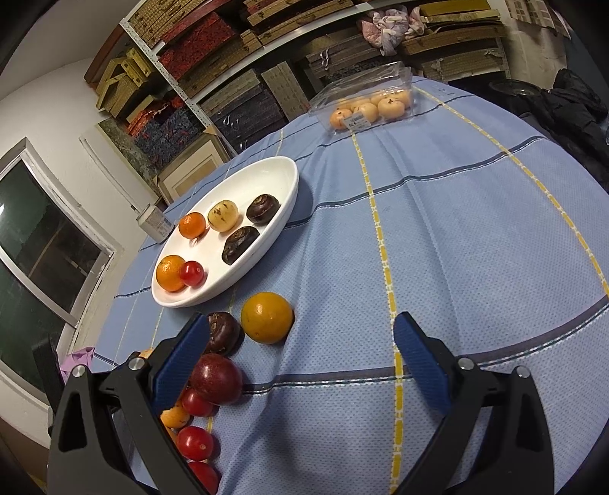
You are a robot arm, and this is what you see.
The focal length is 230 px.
* **the orange fruit at x=267, y=318 aperture needed:** 37 millimetres
* **less depth (the dark fruit at x=223, y=331 vs the red plum):** the red plum
